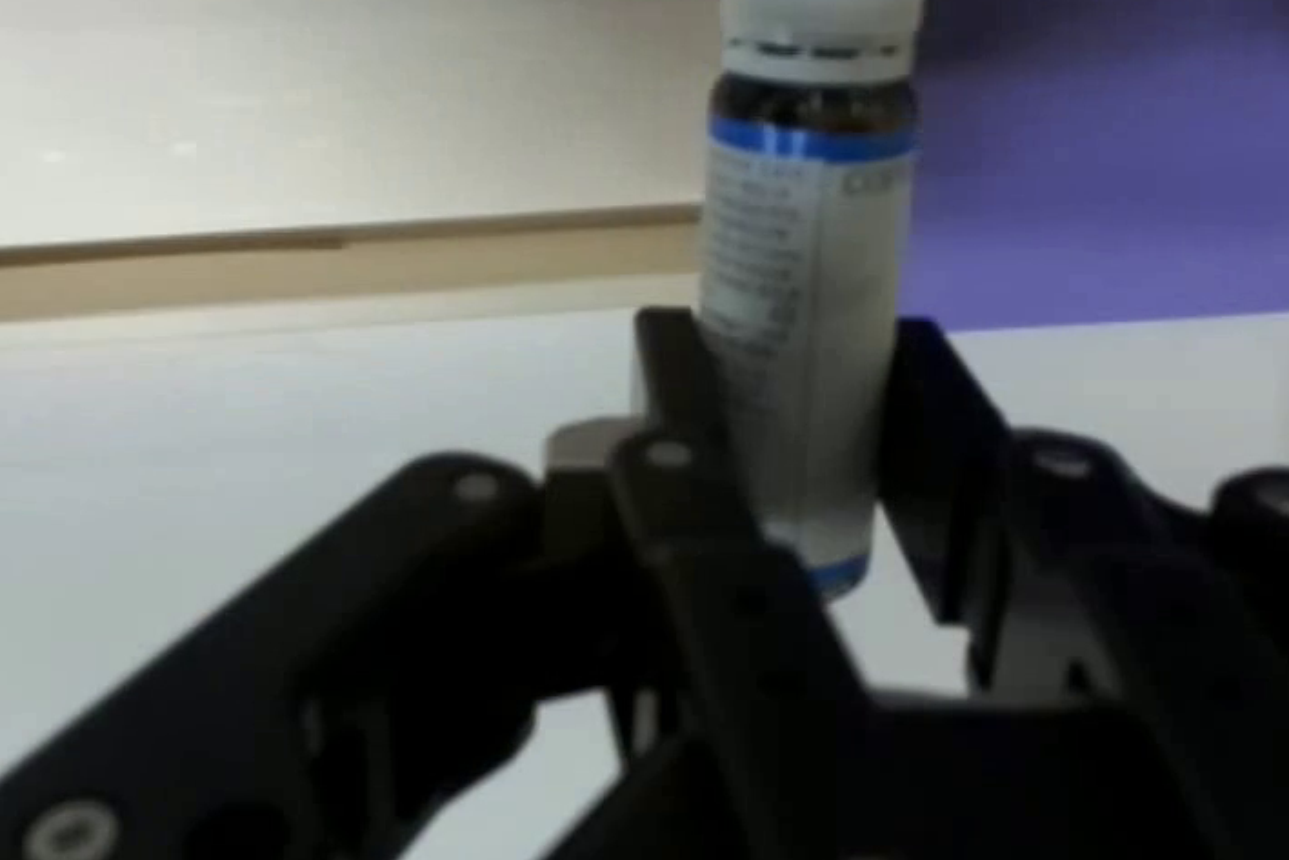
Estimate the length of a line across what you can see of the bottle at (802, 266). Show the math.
Real span ≈ 2.3 cm
Opposite edges: (701, 259), (898, 273)
Apparent span = sqrt((898 - 701)^2 + (273 - 259)^2) = 197 px
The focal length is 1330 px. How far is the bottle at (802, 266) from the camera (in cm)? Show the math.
Distance = focal length * real span / apparent span = 1330 * 2.3 / 197 = 15.5 cm
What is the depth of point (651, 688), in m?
0.104
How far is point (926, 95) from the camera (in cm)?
25.1
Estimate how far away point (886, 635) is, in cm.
30.5
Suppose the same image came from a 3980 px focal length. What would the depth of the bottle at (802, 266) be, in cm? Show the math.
Distance = focal length * real span / apparent span = 3980 * 2.3 / 197 = 46.5 cm
